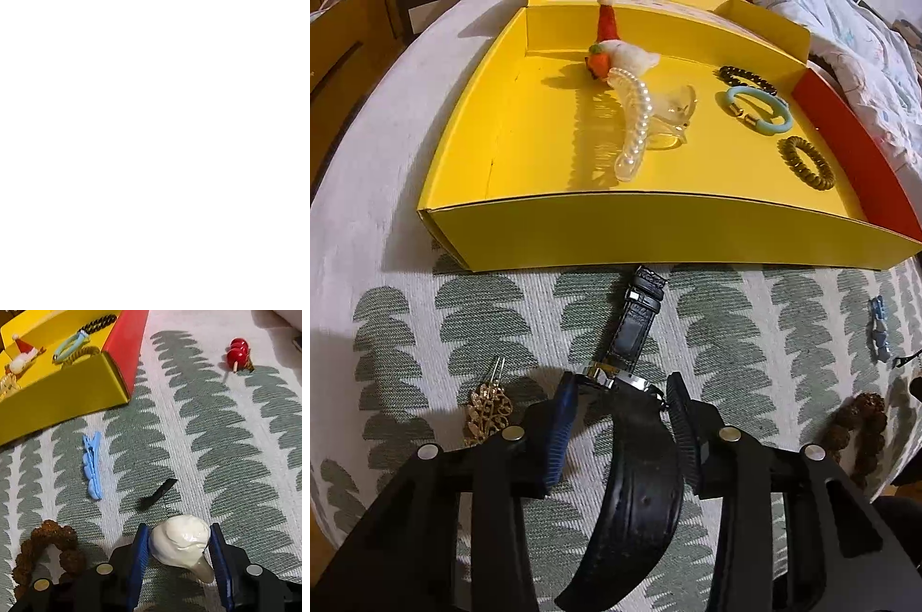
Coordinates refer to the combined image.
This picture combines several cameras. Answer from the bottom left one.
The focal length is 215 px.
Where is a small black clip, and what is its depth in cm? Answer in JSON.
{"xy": [156, 494], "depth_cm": 15.2}
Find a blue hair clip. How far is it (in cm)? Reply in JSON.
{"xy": [92, 465], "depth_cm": 16.0}
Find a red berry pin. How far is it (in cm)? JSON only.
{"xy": [239, 352], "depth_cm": 16.8}
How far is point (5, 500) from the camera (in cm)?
19.0
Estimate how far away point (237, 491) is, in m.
0.14
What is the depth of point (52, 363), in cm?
25.7
